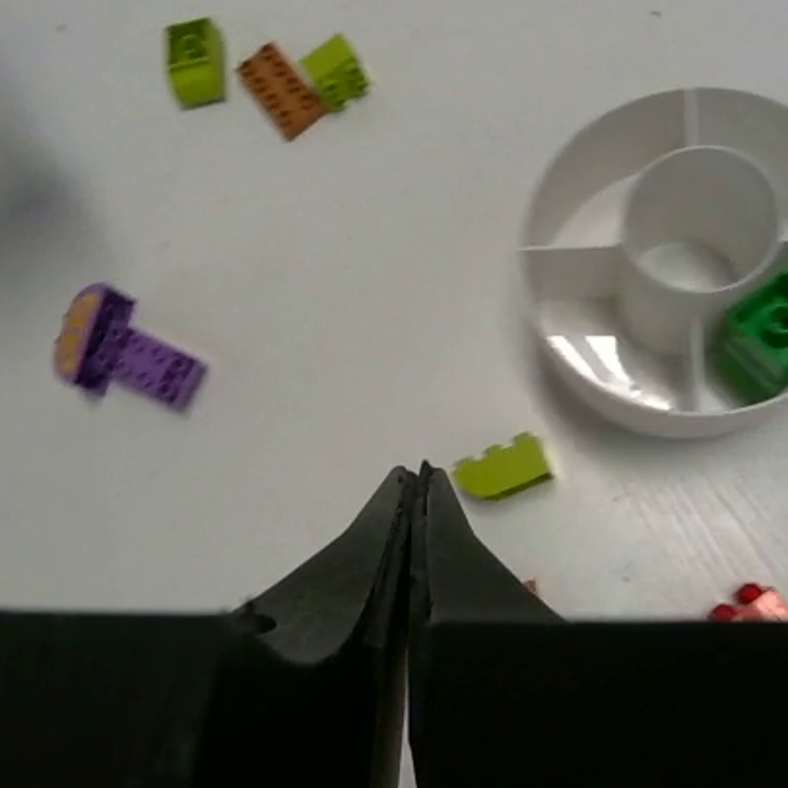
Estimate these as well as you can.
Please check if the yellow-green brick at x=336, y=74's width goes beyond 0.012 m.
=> yes
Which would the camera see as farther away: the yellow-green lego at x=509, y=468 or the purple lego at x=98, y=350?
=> the purple lego
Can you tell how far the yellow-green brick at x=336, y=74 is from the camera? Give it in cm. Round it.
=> 45 cm
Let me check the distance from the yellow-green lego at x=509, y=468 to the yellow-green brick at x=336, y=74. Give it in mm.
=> 258 mm
